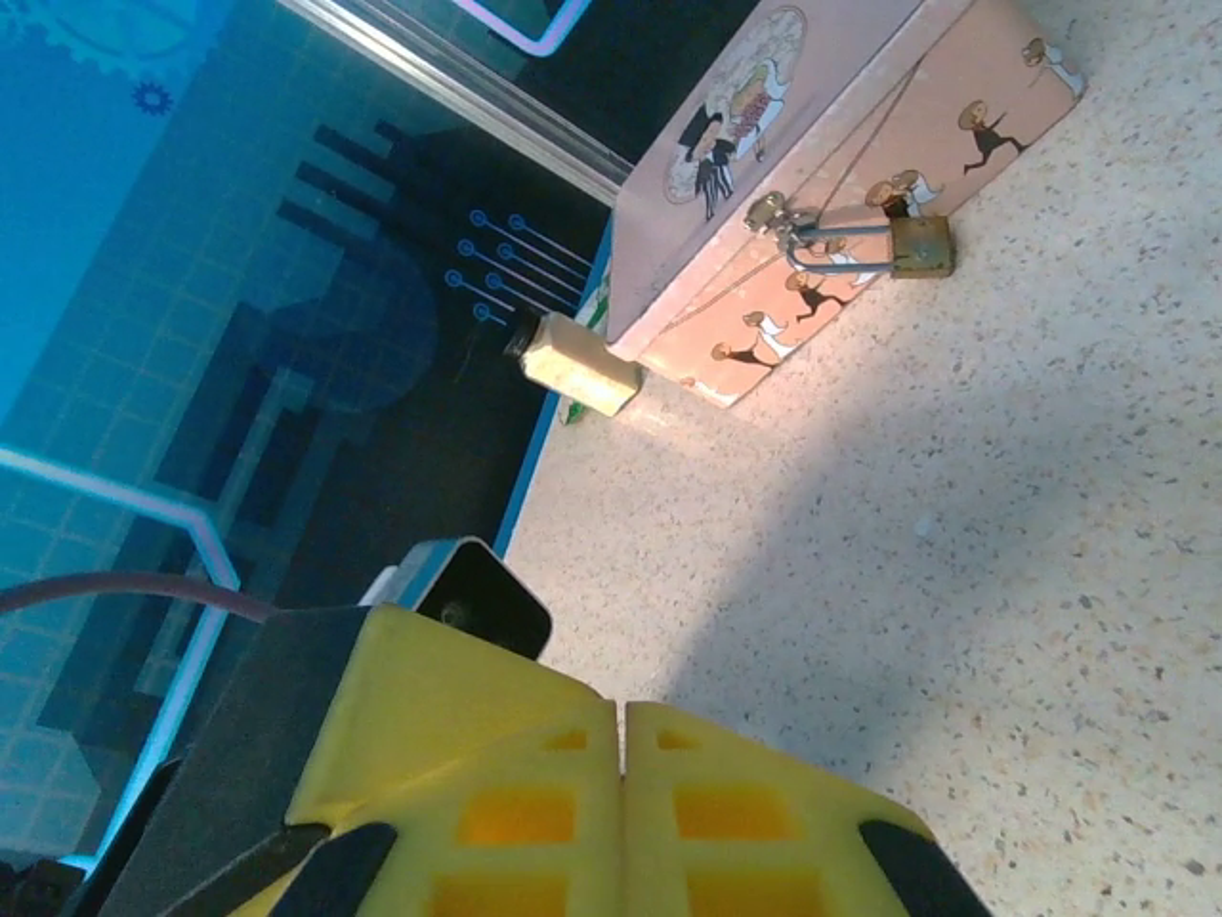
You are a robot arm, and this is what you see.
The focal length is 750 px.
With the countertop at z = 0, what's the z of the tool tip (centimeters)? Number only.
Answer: 18.0
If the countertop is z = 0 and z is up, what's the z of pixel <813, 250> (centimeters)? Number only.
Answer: 4.2
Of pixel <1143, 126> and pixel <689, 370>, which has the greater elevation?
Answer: pixel <689, 370>
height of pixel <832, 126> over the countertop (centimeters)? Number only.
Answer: 8.0
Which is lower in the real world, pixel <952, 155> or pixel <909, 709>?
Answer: pixel <909, 709>
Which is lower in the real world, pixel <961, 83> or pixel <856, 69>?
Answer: pixel <961, 83>
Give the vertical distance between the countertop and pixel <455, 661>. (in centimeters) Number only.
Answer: 19.8
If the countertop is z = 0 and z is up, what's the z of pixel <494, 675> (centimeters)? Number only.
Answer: 19.2
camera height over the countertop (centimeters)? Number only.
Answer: 23.3
